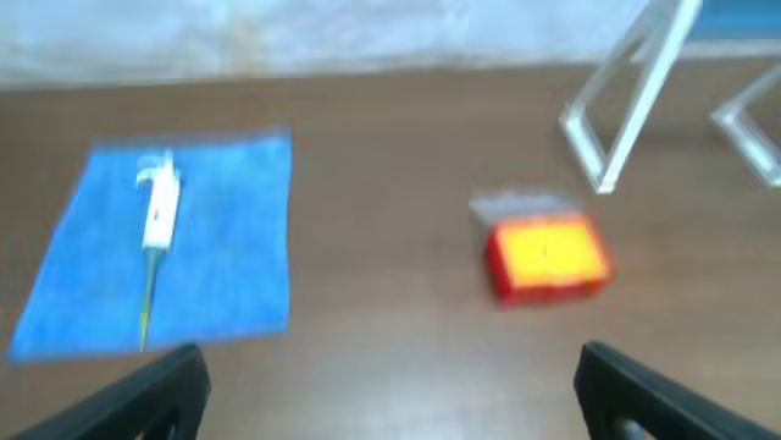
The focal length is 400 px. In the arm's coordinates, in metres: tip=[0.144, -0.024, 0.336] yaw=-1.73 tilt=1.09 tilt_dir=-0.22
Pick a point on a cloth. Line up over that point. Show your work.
Cloth: pixel (223, 280)
Spot straight below the gripper: below the picture
Error right in the picture: about -0.180 m
Error up in the picture: about 0.183 m
Picture right, in the arm's axes = (cos(yaw), sin(yaw)) = (cos(-1.73), sin(-1.73)) = (-0.159, -0.987)
Picture up, in the arm's axes = (-sin(yaw), cos(yaw)) = (0.987, -0.159)
Move = error right * picture right + error up * picture up = -0.180 * (-0.159, -0.987) + 0.183 * (0.987, -0.159) = (0.209, 0.149) m
Goal = tip + move = (0.144, -0.024) + (0.209, 0.149) = (0.353, 0.125) m
Distance to move = sqrt(0.209^2 + 0.149^2) = 0.257 m
Lined up before moving (within 0.02 m)? 0.257 >= 0.02, so no
